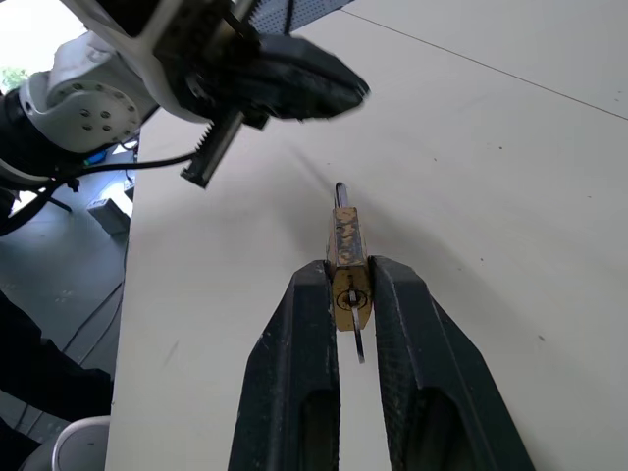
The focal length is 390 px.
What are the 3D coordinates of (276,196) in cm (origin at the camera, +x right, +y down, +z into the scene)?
(-2.8, -3.2, 31.9)

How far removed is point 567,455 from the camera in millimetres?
146

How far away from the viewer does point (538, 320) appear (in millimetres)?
184

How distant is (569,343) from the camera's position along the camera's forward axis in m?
0.172

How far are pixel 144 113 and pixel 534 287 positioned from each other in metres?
0.253

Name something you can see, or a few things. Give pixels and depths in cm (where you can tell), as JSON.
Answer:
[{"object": "brass padlock", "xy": [345, 256], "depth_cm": 9.7}, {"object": "thin key", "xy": [359, 345]}]

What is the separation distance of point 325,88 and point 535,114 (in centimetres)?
21.7

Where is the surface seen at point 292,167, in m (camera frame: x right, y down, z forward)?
(-0.015, -0.060, 0.341)

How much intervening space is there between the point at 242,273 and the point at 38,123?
6.16 inches

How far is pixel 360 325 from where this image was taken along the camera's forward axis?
10.0cm

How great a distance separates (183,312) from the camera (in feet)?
0.870

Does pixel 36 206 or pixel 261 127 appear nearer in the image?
pixel 261 127

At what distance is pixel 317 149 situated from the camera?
1.138 ft

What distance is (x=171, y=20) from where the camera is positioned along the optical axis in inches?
5.99

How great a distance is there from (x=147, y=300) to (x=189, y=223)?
0.260ft

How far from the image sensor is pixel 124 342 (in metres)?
0.264

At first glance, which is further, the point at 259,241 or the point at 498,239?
the point at 259,241

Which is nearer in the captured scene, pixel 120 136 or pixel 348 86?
pixel 348 86
